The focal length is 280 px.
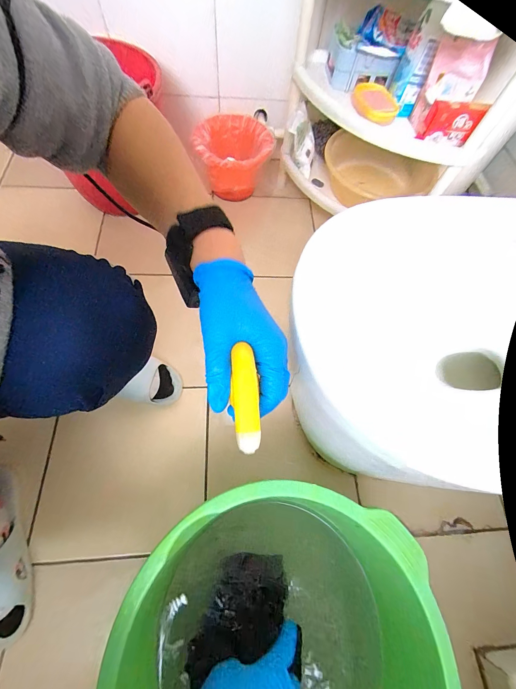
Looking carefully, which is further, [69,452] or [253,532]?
[69,452]

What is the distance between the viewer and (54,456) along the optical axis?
1.862 ft

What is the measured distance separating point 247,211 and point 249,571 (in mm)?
917

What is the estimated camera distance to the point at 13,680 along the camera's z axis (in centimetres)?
41.5

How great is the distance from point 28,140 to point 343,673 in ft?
2.20

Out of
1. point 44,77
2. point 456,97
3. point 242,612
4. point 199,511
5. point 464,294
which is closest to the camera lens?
point 44,77

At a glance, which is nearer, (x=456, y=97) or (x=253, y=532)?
(x=253, y=532)

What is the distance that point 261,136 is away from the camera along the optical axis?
0.77m

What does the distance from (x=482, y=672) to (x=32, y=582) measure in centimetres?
74.8

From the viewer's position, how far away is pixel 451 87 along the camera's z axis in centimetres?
51.1

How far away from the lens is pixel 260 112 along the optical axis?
0.81 metres

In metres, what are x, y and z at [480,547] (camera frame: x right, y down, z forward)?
(0.423, 0.386, 0.541)

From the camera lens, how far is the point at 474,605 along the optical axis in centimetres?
50.8

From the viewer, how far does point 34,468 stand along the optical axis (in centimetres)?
57.4

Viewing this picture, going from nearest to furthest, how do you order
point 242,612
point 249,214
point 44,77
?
point 44,77 < point 242,612 < point 249,214

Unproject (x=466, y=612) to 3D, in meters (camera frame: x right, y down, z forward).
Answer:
(0.370, 0.474, 0.503)

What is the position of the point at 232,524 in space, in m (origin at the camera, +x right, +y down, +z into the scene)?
(-0.042, 0.290, 0.459)

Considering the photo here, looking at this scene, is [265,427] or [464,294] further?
[265,427]

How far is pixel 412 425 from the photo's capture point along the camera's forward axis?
48.4cm

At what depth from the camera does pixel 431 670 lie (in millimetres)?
340

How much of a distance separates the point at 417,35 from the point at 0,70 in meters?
0.66

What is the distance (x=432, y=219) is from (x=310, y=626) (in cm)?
58.4

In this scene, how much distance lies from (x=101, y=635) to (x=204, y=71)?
4.054 feet
